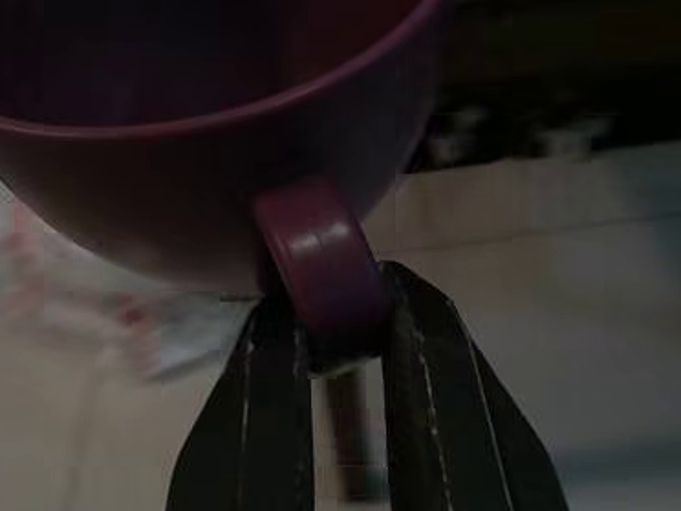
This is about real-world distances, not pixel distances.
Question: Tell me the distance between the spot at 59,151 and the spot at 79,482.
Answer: Roughly 100.7 cm.

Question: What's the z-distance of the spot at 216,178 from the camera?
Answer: Roughly 10.1 cm.

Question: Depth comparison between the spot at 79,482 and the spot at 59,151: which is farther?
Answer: The spot at 79,482.

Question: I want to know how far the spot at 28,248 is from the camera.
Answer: Roughly 99.5 cm.

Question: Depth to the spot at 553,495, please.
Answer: Roughly 7.4 cm.

